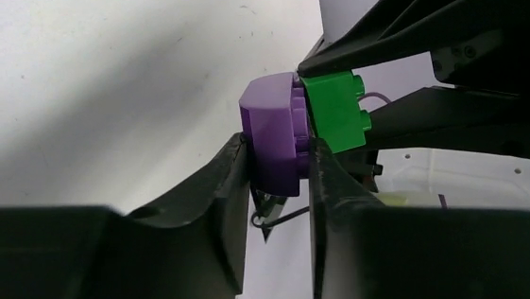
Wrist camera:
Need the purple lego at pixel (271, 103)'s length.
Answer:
Approximately 5.1 cm.
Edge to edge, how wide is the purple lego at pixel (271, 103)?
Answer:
Something like 2.1 cm.
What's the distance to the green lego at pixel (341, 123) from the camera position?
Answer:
I'd say 15.4 cm.
